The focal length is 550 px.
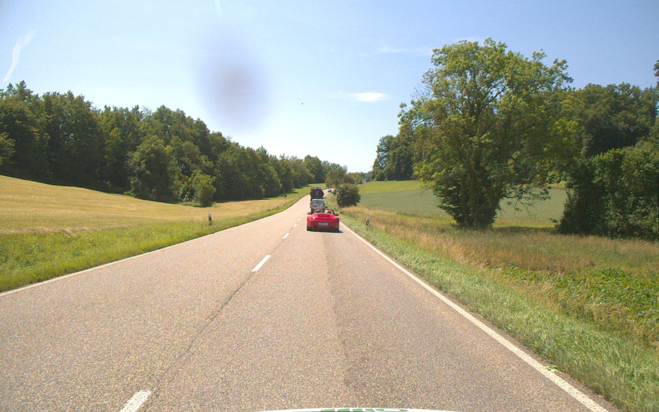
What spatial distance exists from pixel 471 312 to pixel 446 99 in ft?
177

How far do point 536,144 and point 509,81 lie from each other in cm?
691

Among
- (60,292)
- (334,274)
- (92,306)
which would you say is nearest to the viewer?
(92,306)

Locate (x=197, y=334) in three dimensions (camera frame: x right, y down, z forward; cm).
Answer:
(-159, 146, 642)

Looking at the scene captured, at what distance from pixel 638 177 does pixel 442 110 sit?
19775 millimetres

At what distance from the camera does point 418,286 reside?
10902 mm

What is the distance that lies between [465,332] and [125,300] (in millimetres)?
5131

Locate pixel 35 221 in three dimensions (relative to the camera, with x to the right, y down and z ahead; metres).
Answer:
(-10.09, 0.61, 18.66)

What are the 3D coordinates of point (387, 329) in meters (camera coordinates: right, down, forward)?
(0.65, 1.49, 6.84)

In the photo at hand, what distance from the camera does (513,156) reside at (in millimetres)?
55766

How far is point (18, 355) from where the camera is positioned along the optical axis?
539cm

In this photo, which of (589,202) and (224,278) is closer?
(224,278)

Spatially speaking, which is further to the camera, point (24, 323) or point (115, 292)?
point (115, 292)

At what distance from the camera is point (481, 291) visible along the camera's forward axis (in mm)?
9178

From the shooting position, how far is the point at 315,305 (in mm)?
8426

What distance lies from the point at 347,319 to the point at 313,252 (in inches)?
409

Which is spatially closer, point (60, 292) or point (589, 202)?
point (60, 292)

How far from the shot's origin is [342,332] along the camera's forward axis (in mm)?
6650

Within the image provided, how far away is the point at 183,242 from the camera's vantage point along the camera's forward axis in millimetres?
21221

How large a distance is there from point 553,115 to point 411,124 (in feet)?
47.3

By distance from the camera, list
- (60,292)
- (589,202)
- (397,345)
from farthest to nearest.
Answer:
(589,202)
(60,292)
(397,345)

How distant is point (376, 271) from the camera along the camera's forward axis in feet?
43.3

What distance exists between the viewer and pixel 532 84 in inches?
2406
